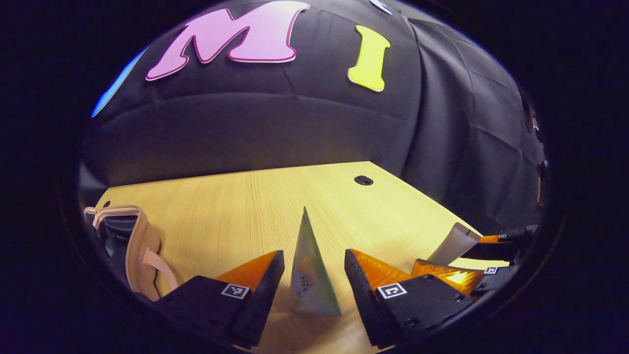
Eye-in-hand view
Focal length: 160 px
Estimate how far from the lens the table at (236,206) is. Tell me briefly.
28.4 centimeters, roughly.
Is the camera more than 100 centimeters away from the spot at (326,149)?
no
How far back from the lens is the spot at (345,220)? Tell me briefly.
The spot at (345,220) sits about 27.3 centimeters away.
